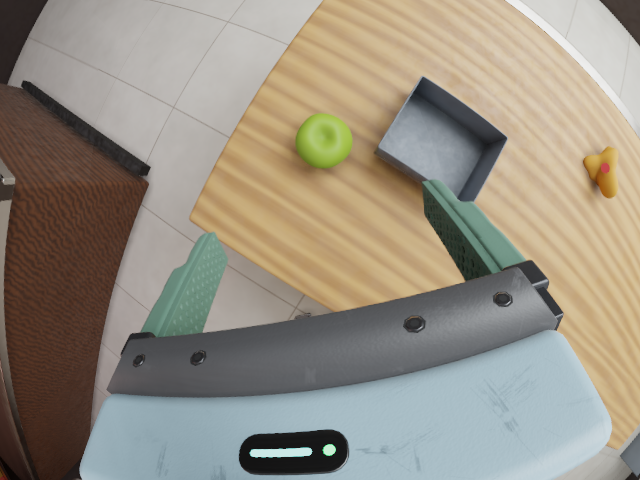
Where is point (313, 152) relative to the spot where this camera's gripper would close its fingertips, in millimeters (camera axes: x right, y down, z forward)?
(-12, -163, 414)

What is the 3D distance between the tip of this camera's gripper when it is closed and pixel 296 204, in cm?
51.4

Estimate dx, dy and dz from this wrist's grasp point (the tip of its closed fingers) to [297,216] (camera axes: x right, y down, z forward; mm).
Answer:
(-50, -44, 511)

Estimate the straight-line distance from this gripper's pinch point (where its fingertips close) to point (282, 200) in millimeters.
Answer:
521

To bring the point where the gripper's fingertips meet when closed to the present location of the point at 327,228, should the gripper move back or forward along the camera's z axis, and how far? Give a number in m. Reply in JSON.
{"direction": "forward", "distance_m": 0.510}

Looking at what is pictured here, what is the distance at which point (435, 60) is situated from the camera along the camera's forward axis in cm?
57.6

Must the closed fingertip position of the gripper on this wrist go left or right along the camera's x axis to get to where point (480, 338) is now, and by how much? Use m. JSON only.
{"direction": "right", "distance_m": 0.032}

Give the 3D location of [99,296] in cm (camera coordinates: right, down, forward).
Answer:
(-141.9, 36.4, 152.4)

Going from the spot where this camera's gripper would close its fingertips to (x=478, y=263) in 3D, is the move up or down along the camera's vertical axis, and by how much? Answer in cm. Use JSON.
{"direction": "down", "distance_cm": 1.7}

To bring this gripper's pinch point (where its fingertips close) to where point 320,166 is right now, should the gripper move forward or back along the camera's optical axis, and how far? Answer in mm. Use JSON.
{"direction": "forward", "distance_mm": 433}

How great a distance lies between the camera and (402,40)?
1.886ft

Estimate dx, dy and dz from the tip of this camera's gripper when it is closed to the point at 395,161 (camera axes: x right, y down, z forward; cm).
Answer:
(14.9, -14.5, 40.6)

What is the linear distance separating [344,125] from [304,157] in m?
0.106

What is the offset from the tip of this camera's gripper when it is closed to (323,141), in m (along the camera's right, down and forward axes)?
(0.008, -0.188, 0.420)

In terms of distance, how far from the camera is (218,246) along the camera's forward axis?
0.153 meters

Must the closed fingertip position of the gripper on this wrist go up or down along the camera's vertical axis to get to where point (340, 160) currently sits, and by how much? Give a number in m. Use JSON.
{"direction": "up", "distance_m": 0.153}

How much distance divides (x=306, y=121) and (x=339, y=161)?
10.6cm

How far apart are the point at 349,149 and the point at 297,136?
0.110 metres

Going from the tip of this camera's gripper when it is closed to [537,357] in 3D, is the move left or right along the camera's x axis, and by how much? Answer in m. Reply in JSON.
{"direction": "right", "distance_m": 0.040}

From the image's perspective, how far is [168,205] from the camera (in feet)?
5.066
